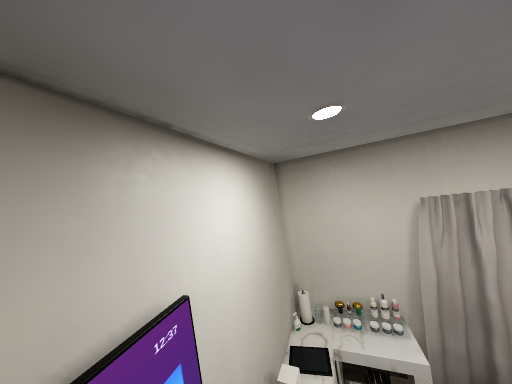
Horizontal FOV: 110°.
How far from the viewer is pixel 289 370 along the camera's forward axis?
1160mm

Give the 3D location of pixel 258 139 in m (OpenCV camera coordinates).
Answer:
(0.014, -0.303, 1.043)

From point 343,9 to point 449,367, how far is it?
8.698 ft

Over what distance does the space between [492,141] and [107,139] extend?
2428 mm

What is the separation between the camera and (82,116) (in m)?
0.456

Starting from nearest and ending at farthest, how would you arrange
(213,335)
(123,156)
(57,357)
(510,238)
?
(57,357) → (123,156) → (213,335) → (510,238)

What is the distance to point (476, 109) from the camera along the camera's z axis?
3.662ft

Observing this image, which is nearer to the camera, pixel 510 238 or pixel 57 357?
pixel 57 357

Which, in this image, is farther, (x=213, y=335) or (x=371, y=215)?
(x=371, y=215)

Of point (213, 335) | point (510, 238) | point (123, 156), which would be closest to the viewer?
point (123, 156)

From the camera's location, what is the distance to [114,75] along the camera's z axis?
0.396 meters

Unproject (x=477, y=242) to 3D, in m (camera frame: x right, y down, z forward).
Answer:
(1.709, 0.390, 1.394)

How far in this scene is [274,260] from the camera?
1.619m

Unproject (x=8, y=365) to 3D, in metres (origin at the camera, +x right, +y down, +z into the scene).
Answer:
(-0.423, 0.296, 0.309)

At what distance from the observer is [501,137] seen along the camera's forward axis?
4.526ft

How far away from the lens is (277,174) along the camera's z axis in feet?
6.722

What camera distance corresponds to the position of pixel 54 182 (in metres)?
0.392

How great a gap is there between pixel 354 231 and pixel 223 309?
1.472 m

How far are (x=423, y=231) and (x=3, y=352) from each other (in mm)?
2191

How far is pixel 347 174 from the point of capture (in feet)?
5.855

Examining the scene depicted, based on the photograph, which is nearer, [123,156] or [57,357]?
[57,357]

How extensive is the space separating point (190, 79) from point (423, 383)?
7.577 feet

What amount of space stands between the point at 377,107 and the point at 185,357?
46.97 inches
